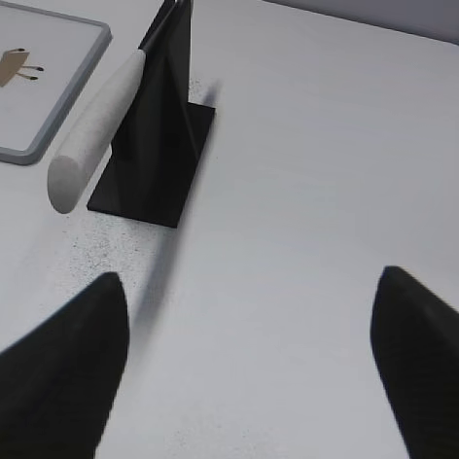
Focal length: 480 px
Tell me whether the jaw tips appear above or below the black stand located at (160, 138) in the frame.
below
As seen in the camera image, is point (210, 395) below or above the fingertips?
below
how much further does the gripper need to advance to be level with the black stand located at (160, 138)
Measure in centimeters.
29.7 cm
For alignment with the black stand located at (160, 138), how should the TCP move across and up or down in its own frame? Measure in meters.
left by 0.074 m / down by 0.042 m
